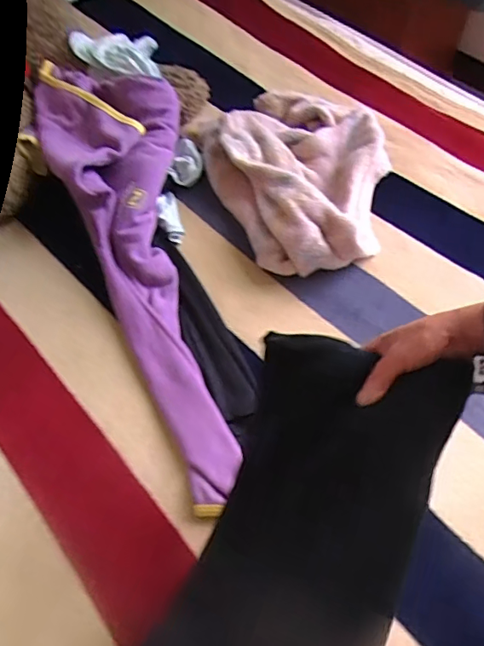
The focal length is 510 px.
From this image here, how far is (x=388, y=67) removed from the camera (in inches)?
44.26

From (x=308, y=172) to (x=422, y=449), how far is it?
0.530 meters

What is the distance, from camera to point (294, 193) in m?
0.808

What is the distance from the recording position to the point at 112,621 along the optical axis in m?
0.567

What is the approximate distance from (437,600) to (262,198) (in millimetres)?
608

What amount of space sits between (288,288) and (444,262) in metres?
0.259

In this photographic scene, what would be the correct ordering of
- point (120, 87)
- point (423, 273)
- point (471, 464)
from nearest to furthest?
point (471, 464) < point (423, 273) < point (120, 87)

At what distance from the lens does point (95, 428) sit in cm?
68.9

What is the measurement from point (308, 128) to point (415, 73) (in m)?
0.331

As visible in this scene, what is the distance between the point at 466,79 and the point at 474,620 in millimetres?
2220

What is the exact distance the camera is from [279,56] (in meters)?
1.144

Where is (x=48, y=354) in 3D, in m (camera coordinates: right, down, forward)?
(-0.282, 0.045, 0.750)

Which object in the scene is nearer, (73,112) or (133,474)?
(133,474)

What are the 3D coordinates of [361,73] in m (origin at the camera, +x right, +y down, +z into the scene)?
(0.261, -0.543, 1.119)

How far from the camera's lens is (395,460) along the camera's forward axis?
1.871 ft

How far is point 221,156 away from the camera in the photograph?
0.903 metres

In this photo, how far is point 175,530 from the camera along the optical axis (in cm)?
61.3

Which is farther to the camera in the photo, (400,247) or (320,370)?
(400,247)

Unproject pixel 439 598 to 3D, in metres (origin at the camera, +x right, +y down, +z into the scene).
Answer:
(0.213, 0.297, 0.554)

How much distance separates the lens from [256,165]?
87.1 cm

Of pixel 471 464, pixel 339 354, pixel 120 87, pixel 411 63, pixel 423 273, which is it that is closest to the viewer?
pixel 339 354

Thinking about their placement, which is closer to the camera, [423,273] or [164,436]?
[164,436]

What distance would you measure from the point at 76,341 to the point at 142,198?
251mm
